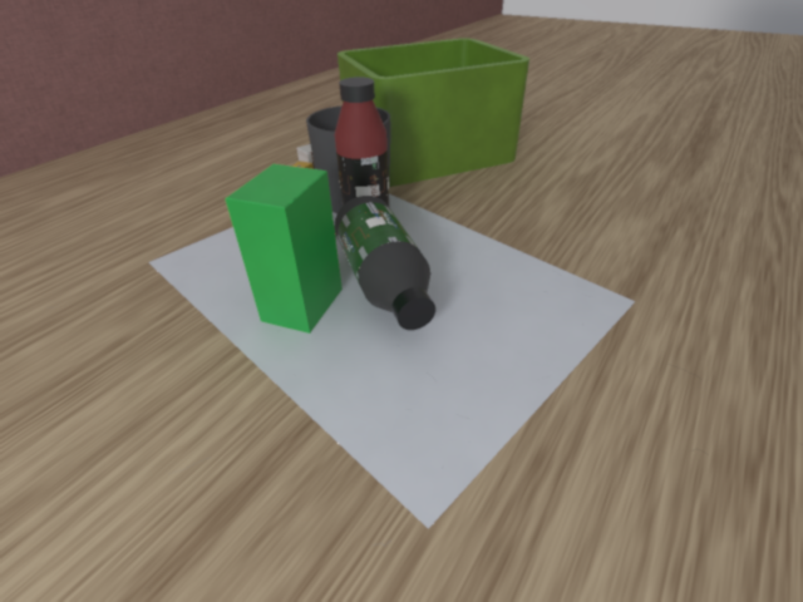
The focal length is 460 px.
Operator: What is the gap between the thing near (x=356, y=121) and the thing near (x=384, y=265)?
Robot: 1.3 centimeters
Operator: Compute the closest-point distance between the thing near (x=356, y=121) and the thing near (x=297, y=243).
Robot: 8.0 centimeters
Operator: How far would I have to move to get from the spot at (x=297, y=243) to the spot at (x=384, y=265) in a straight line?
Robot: 6.6 centimeters
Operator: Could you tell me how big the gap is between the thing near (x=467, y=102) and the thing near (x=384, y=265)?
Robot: 12.9 centimeters
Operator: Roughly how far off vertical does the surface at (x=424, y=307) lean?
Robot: 0°
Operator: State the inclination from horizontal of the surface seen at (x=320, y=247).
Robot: 90°
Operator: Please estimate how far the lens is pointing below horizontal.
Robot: 39°
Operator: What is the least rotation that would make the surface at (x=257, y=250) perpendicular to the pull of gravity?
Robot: 90°
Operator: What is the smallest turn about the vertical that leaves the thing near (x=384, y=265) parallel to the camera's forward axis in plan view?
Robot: 19°
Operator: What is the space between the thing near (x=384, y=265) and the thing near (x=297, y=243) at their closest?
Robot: 0.9 centimeters
